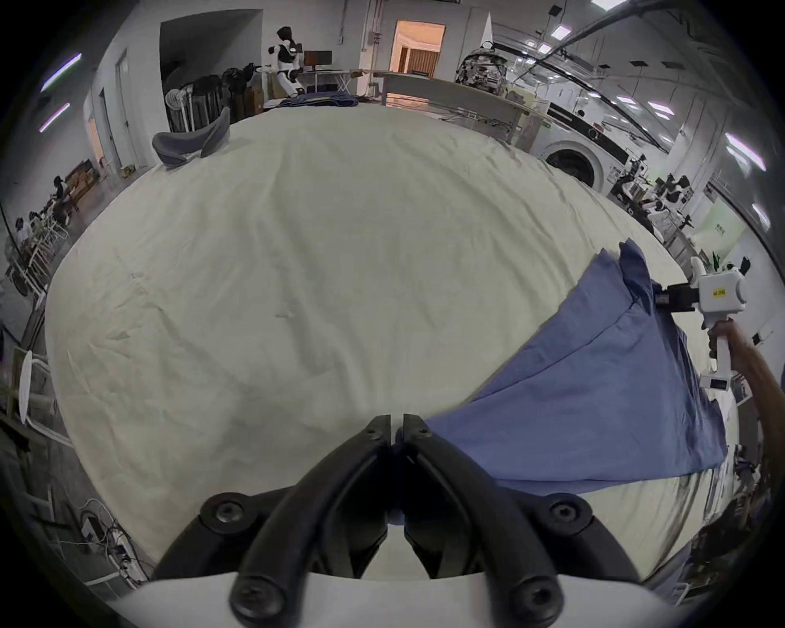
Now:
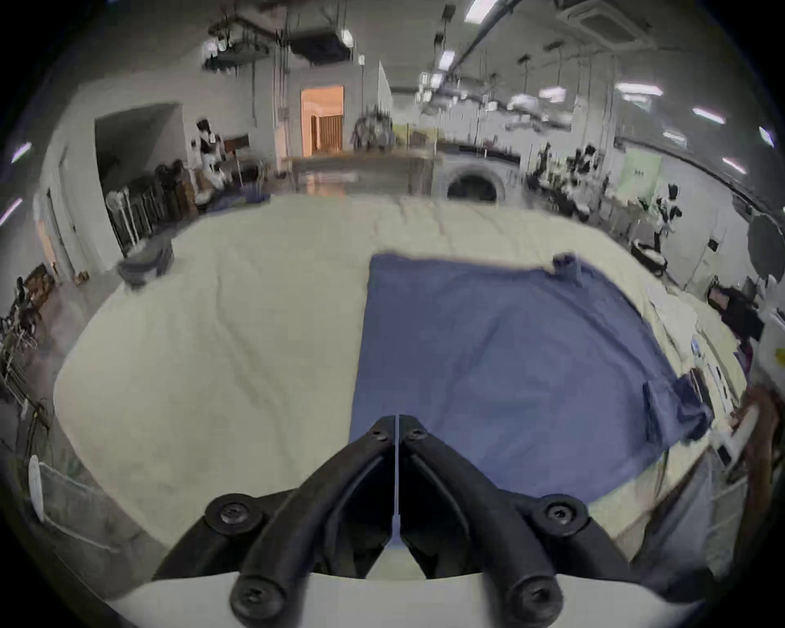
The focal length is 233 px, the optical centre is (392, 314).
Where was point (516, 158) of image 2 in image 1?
[624, 153]
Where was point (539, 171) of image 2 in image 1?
[626, 177]
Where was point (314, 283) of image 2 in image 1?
[417, 198]
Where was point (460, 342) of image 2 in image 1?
[589, 344]
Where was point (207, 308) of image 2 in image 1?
[253, 196]
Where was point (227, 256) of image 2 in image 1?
[295, 144]
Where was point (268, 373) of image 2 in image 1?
[333, 315]
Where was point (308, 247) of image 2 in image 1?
[407, 156]
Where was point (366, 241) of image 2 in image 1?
[479, 173]
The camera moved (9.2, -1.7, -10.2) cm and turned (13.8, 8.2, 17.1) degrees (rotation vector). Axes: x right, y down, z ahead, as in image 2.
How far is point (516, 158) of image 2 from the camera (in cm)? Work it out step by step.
Match in image 1: (624, 153)
Lens distortion: too large to triangulate
Depth by eye: about 113.7 cm
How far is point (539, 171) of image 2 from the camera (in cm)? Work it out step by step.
Match in image 1: (626, 177)
Lens distortion: too large to triangulate
Depth by eye: about 475.9 cm
